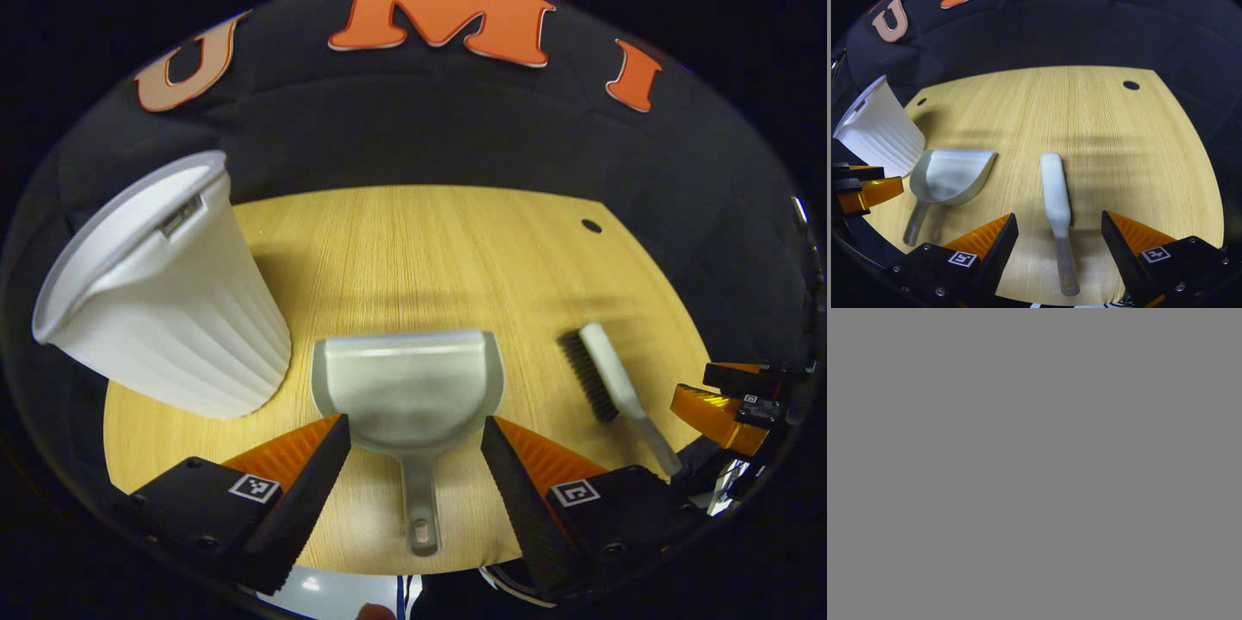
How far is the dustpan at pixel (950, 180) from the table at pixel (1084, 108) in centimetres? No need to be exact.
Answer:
33 cm
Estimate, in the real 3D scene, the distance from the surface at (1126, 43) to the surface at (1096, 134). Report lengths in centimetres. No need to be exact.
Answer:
33 cm
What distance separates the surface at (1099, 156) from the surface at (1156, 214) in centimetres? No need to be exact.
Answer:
15 cm
